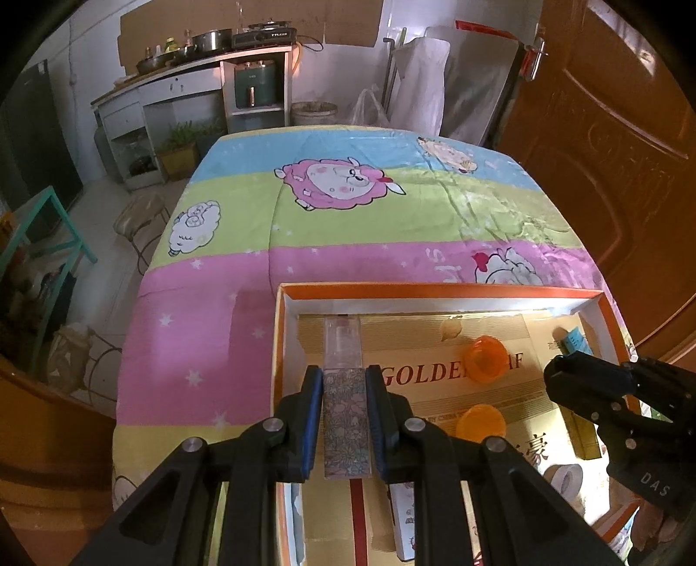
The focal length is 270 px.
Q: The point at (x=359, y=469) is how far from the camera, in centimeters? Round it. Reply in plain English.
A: In camera coordinates, the point at (x=359, y=469) has a depth of 10 centimeters.
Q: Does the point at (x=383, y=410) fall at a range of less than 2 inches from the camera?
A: no
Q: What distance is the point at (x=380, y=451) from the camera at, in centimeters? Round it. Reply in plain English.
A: The distance between the lens and the point at (x=380, y=451) is 7 centimeters.
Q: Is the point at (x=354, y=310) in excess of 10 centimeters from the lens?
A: yes
